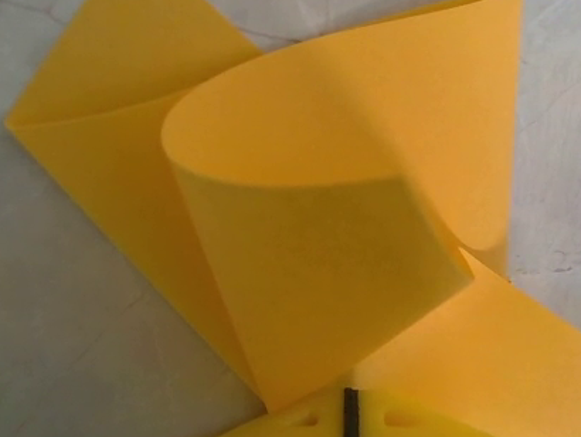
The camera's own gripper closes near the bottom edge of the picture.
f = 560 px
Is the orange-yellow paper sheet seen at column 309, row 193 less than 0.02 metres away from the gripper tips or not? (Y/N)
N
